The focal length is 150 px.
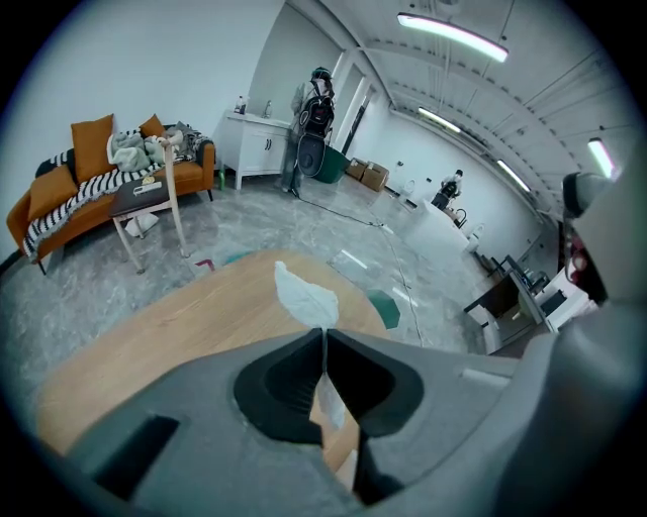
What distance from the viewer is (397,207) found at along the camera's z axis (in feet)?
11.969

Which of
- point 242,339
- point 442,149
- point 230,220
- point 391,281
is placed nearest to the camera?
point 242,339

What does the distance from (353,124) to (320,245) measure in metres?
4.298

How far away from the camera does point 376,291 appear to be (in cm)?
77.3

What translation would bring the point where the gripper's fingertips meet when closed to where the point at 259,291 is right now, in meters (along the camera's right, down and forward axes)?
(-0.167, 0.040, 0.246)

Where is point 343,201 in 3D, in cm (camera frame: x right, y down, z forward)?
(31.6, -84.0, 236.6)

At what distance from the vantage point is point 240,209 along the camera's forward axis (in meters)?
1.295

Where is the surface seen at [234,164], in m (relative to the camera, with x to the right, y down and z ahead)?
(-0.989, -0.995, 1.409)

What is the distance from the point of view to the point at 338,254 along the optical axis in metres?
1.326

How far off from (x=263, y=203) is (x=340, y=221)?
896mm

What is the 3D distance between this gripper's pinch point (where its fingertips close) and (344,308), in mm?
319

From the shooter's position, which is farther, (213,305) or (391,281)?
(391,281)

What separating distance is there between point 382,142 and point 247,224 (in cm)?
559.6

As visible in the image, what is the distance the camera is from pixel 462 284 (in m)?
1.926

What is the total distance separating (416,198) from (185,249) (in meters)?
6.079

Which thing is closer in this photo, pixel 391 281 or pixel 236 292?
pixel 236 292

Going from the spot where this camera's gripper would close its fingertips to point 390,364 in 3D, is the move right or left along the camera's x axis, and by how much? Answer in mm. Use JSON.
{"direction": "right", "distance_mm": 25}

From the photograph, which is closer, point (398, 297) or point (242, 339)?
point (242, 339)

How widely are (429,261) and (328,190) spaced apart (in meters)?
1.978

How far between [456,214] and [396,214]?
3.021 metres

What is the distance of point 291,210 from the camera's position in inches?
62.61

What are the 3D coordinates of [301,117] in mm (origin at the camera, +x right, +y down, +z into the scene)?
(-225, -1417, 1267)

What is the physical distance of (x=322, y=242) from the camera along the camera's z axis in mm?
1370

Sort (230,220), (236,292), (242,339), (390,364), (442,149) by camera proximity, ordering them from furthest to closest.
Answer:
(442,149) > (230,220) > (236,292) > (242,339) > (390,364)

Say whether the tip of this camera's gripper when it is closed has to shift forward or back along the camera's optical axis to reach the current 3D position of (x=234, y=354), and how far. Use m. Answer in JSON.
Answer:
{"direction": "back", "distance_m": 0.043}

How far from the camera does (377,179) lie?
12.586 ft

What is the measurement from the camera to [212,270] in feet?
2.604
